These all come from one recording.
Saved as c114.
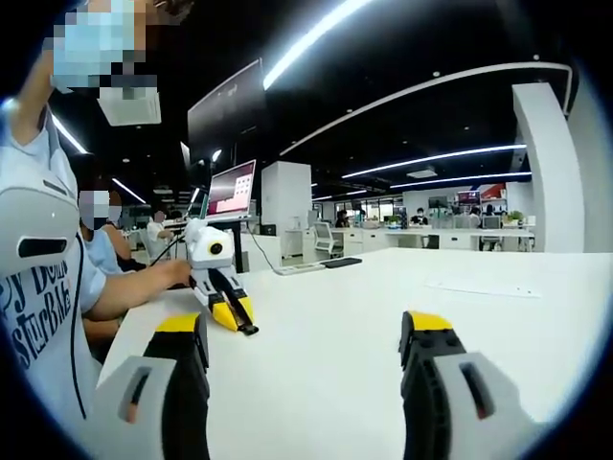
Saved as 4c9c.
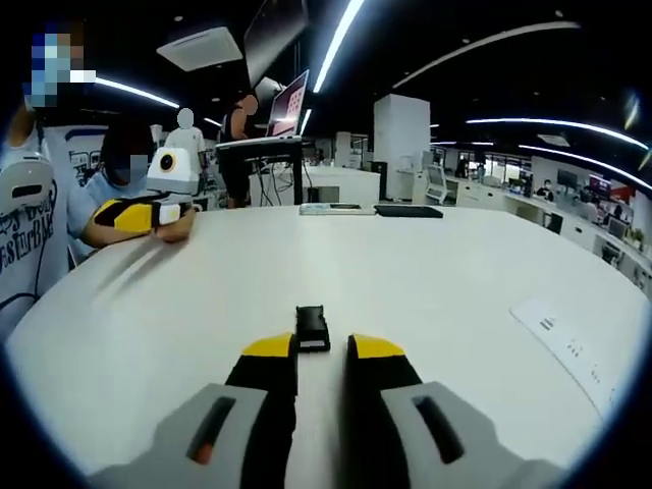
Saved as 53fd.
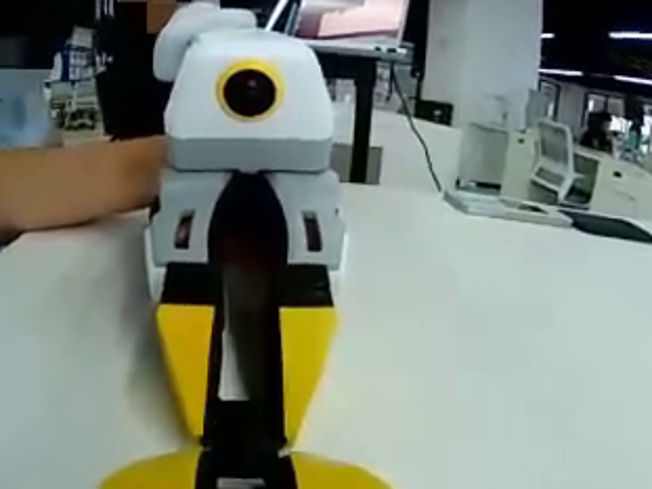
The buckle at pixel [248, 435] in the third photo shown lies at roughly 13cm from the camera.
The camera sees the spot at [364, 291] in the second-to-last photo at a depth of 17cm.
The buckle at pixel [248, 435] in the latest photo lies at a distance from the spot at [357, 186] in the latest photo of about 44cm.
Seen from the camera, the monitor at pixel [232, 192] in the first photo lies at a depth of 84cm.
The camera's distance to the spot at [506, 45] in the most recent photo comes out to 406cm.
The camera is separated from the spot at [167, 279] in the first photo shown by 31cm.
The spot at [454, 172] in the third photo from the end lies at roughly 434cm from the camera.
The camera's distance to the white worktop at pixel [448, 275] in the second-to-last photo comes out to 19cm.
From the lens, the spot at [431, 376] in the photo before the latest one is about 9cm away.
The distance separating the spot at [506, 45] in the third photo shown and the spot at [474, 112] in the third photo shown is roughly 87cm.
